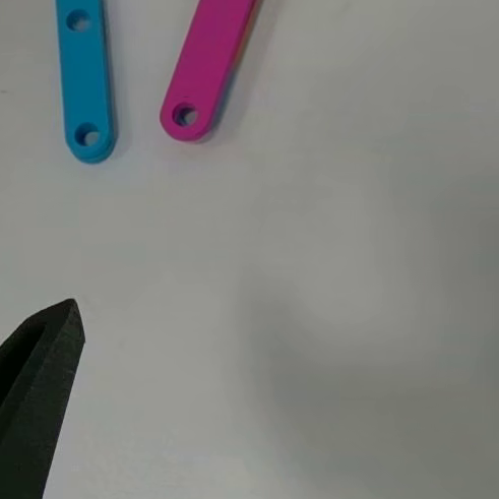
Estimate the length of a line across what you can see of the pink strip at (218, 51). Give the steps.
Actual size ≈ 2.1 cm
Opposite edges: (185, 40), (238, 59)
Size in the image = √((238 - 185)² + (59 - 40)²) = 56 px
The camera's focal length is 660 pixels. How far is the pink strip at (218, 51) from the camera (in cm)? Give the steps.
Distance from the camera = focal length × actual size / size in the image = 660 × 2.1 / 56 = 24.8 cm
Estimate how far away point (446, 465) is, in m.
0.22
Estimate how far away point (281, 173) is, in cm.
24.8
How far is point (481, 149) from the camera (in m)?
0.24
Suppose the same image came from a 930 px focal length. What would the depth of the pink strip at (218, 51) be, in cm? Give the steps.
Distance from the camera = focal length × actual size / size in the image = 930 × 2.1 / 56 = 34.9 cm
